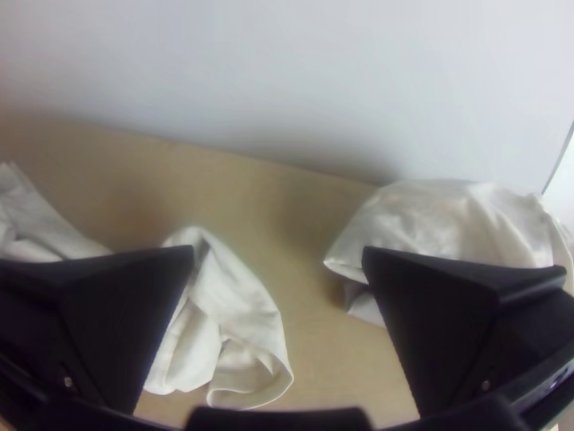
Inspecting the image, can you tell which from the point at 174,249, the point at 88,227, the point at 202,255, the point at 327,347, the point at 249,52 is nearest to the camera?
the point at 174,249

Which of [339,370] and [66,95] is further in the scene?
[66,95]

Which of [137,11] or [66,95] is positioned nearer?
[137,11]

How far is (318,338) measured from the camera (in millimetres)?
232

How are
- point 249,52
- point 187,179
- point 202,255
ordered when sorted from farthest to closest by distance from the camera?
point 249,52 → point 187,179 → point 202,255

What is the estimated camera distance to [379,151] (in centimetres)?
54.1

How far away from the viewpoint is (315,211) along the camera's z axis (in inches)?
14.70

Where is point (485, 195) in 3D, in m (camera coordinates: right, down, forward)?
(0.193, -0.013, 0.216)

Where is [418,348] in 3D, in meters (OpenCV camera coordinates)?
(0.040, 0.042, 0.070)

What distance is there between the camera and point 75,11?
0.365 meters

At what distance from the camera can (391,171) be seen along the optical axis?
56.5 cm

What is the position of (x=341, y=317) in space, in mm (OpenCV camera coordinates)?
(53, 101, 253)

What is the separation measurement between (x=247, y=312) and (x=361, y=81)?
44.9 centimetres

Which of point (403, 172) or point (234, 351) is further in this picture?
point (403, 172)

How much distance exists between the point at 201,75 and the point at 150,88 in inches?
5.20

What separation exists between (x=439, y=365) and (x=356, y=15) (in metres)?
0.508

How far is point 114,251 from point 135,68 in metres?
0.445

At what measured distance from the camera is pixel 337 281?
0.288 meters

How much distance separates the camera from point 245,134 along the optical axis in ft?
1.829

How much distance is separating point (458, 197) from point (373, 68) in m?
0.336

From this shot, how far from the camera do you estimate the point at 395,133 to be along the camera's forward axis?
51.0 cm

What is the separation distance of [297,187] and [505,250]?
0.299 m

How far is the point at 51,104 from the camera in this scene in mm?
550
